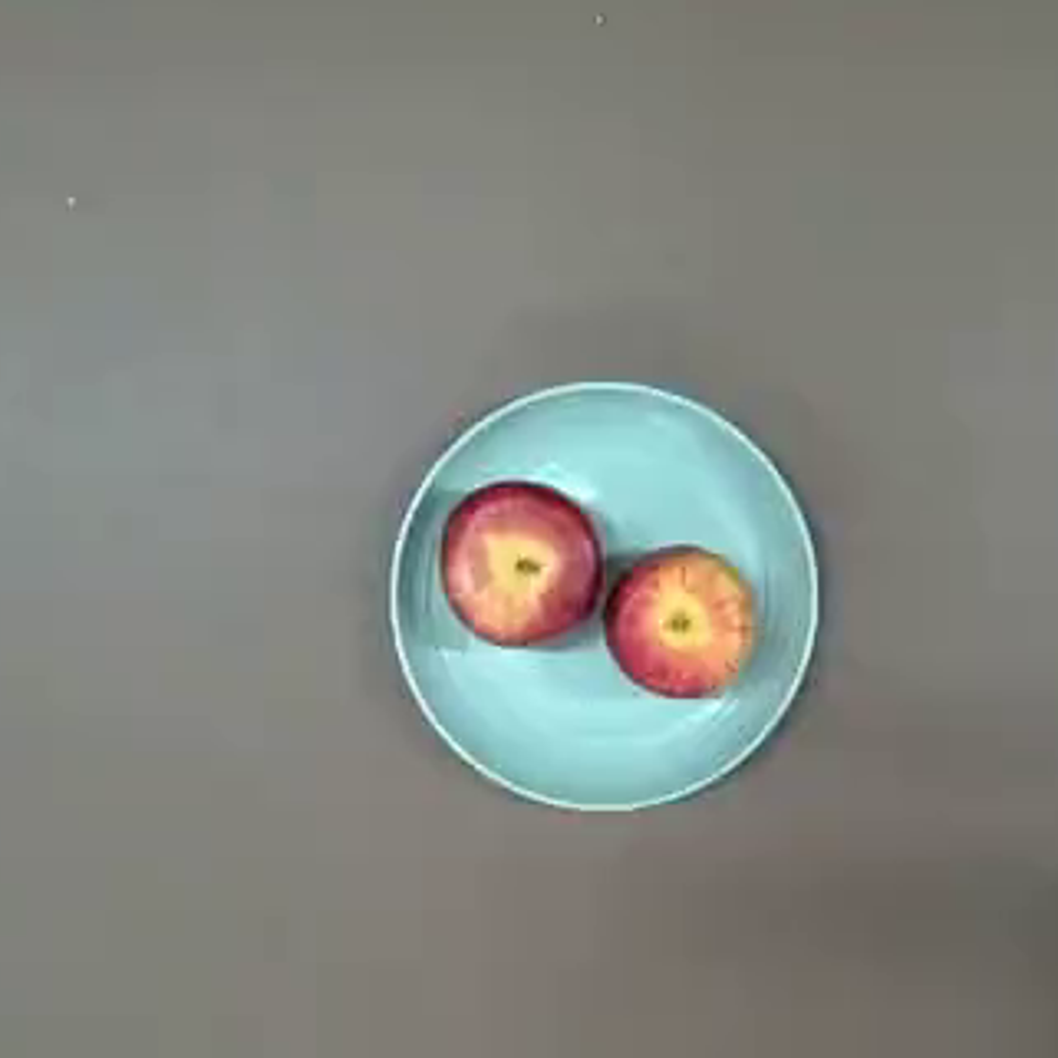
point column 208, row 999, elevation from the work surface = 0 mm
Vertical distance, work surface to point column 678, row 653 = 70 mm
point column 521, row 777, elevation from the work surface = 19 mm
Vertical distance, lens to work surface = 624 mm
